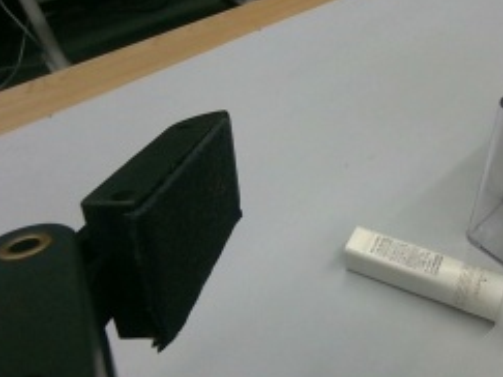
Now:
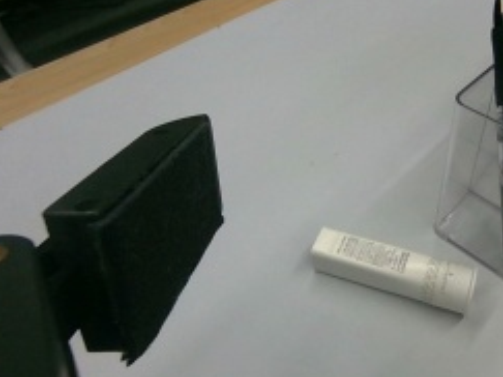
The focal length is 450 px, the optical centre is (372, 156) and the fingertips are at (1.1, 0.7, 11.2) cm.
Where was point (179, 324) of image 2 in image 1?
[210, 315]
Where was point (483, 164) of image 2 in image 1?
out of view
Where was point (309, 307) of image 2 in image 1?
[339, 306]
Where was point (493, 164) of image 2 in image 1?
out of view
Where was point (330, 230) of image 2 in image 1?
[363, 230]
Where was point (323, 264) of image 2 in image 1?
[356, 262]
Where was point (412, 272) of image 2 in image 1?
[446, 275]
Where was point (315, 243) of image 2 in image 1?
[349, 241]
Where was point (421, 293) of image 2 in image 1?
[453, 297]
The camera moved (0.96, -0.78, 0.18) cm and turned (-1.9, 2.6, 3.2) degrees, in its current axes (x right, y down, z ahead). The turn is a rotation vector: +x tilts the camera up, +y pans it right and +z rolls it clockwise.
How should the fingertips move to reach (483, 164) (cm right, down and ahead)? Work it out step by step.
In image 1: out of view, so can't triangulate
Estimated depth ≈ 21.3 cm
Right of the camera = (x − centre x) × depth ÷ focal length = (483 − 372) × 21.3 ÷ 450 = 5.3 cm
Down from the camera = (y − centre y) × depth ÷ focal length = (164 − 156) × 21.3 ÷ 450 = 0.4 cm
From the fingertips = (right, down, depth) − fingertips = (5.3, 0.4, 21.3) − (1.1, 0.7, 11.2) = (4.2, -0.3, 10.1) cm
Between the fingers? no
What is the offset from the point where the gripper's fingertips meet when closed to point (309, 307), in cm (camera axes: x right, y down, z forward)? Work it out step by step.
In image 1: (339, 306)
Lens distortion: small
Corrected for the turn = (339, 306) rotated by (1.9, -2.6, -3.2) degrees = (327, 292)
Disparity in x = 327 − 309 = 18 px
Pixels from centre = 327 − 372 = -45 px
Depth = (focal length × move right − pixels from centre × move ahead) ÷ disparity = (450 × 0.96 − (-45) × 0.18) ÷ 18 = (432 − (-8.1)) ÷ 18 = 440.1 ÷ 18 = 24.5 cm
Right of the camera = (x − centre x) × depth ÷ focal length = (309 − 372) × 24.5 ÷ 450 = -3.4 cm
Down from the camera = (y − centre y) × depth ÷ focal length = (307 − 156) × 24.5 ÷ 450 = 8.2 cm
From the fingertips = (right, down, depth) − fingertips = (-3.4, 8.2, 24.5) − (1.1, 0.7, 11.2) = (-4.5, 7.5, 13.3) cm
Between the fingers? no
